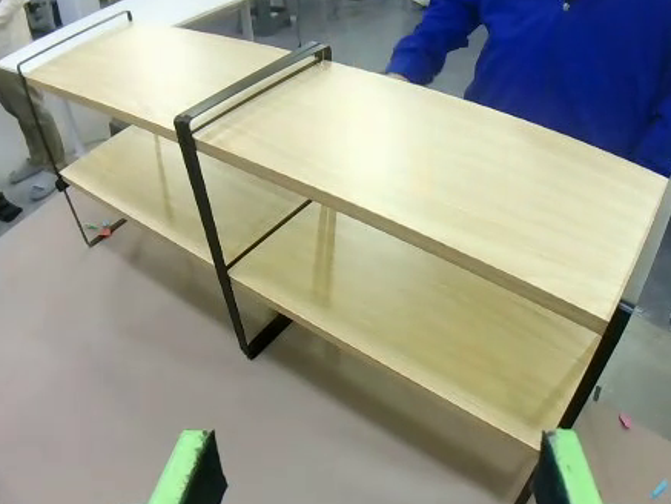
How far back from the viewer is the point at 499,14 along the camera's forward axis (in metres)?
0.714

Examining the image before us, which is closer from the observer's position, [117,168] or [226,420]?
[226,420]

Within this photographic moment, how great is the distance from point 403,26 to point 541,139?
3448 mm

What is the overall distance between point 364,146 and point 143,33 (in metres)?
0.481

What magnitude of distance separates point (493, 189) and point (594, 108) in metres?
0.358

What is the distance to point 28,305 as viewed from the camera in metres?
0.840

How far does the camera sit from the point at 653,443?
596mm

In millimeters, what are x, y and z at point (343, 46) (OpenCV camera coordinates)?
(39, -1302, 3359)

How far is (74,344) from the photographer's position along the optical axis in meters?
0.771

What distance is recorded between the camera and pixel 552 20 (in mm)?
648

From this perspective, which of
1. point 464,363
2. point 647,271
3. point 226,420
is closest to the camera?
point 647,271

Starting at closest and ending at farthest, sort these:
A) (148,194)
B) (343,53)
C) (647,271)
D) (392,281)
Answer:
(647,271)
(392,281)
(148,194)
(343,53)

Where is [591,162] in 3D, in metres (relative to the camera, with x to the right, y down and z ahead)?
(0.226, -0.084, 0.454)

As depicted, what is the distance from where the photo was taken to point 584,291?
343 millimetres

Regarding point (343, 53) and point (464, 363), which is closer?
point (464, 363)

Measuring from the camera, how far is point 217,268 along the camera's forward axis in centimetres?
62.0

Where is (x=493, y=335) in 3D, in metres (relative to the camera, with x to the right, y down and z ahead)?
(0.160, 0.083, 0.542)

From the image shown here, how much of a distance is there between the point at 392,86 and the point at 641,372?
146.4 centimetres

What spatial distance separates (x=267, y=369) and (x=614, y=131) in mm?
566

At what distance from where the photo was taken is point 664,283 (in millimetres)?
1824

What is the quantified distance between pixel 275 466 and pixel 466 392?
26.1 centimetres

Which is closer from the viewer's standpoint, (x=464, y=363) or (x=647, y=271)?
(x=647, y=271)

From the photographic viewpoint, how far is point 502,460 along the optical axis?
0.603 meters
